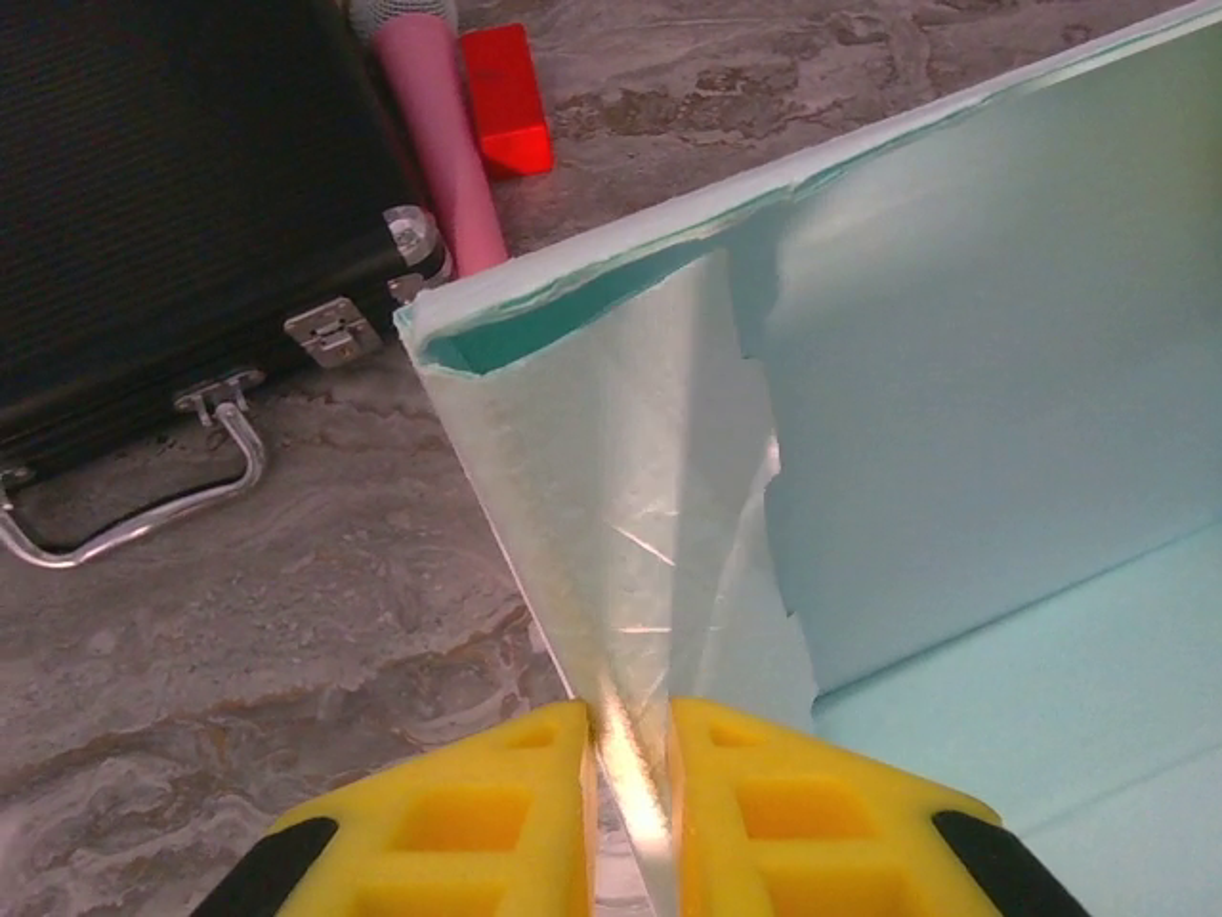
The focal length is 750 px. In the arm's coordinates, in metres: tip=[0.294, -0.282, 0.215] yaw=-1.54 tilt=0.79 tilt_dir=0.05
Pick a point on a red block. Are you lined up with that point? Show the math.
Red block: at (506, 104)
Going straight down, the gripper lands at: (641, 730)
Offset right in the image ≈ -0.056 m
Offset up in the image ≈ 0.257 m
Image right, in the arm's axes = (cos(yaw), sin(yaw)) = (cos(-1.54), sin(-1.54)) = (0.031, -1.000)
Image up, in the arm's axes = (-sin(yaw), cos(yaw)) = (1.000, 0.031)
Move = offset right × image right + offset up × image up = -0.056 × (0.031, -1.000) + 0.257 × (1.000, 0.031) = (0.255, 0.064) m
New position = tip + move = (0.294, -0.282) + (0.255, 0.064) = (0.549, -0.218) m
Distance to move = √(0.255² + 0.064²) = 0.263 m
Lined up (within 0.02 m)? 0.263 ≥ 0.02, so no
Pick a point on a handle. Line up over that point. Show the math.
Handle: at (184, 505)
Going straight down, the gripper lands at: (641, 730)
Offset right in the image ≈ -0.183 m
Offset up in the image ≈ 0.084 m
Image right, in the arm's axes = (cos(yaw), sin(yaw)) = (cos(-1.54), sin(-1.54)) = (0.031, -1.000)
Image up, in the arm's axes = (-sin(yaw), cos(yaw)) = (1.000, 0.031)
Move = offset right × image right + offset up × image up = -0.183 × (0.031, -1.000) + 0.084 × (1.000, 0.031) = (0.078, 0.186) m
New position = tip + move = (0.294, -0.282) + (0.078, 0.186) = (0.372, -0.096) m
Distance to move = √(0.078² + 0.186²) = 0.202 m
Already lined up (within 0.02 m)? 0.202 ≥ 0.02, so no
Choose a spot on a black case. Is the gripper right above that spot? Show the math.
Black case: at (205, 167)
Going straight down, the gripper lands at: (641, 730)
Offset right in the image ≈ -0.162 m
Offset up in the image ≈ 0.199 m
Image right, in the arm's axes = (cos(yaw), sin(yaw)) = (cos(-1.54), sin(-1.54)) = (0.031, -1.000)
Image up, in the arm's axes = (-sin(yaw), cos(yaw)) = (1.000, 0.031)
Move = offset right × image right + offset up × image up = -0.162 × (0.031, -1.000) + 0.199 × (1.000, 0.031) = (0.194, 0.168) m
New position = tip + move = (0.294, -0.282) + (0.194, 0.168) = (0.488, -0.114) m
Distance to move = √(0.194² + 0.168²) = 0.257 m
Lined up (within 0.02 m)? 0.257 ≥ 0.02, so no
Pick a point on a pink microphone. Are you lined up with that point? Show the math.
Pink microphone: at (413, 46)
Going straight down, the gripper lands at: (641, 730)
Offset right in the image ≈ -0.097 m
Offset up in the image ≈ 0.282 m
Image right, in the arm's axes = (cos(yaw), sin(yaw)) = (cos(-1.54), sin(-1.54)) = (0.031, -1.000)
Image up, in the arm's axes = (-sin(yaw), cos(yaw)) = (1.000, 0.031)
Move = offset right × image right + offset up × image up = -0.097 × (0.031, -1.000) + 0.282 × (1.000, 0.031) = (0.279, 0.106) m
New position = tip + move = (0.294, -0.282) + (0.279, 0.106) = (0.573, -0.176) m
Distance to move = √(0.279² + 0.106²) = 0.298 m
Lined up (within 0.02 m)? 0.298 ≥ 0.02, so no
